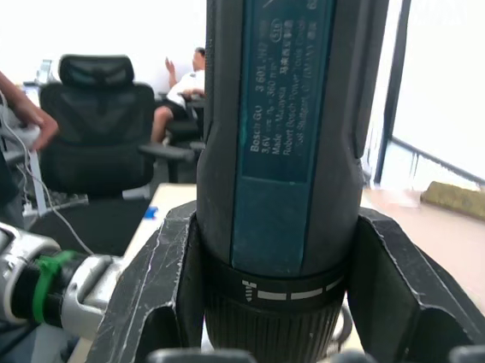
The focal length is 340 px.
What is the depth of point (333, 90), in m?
0.060
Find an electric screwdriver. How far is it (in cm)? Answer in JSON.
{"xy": [279, 173], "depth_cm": 6.3}
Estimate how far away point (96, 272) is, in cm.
24.6
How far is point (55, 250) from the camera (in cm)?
26.7
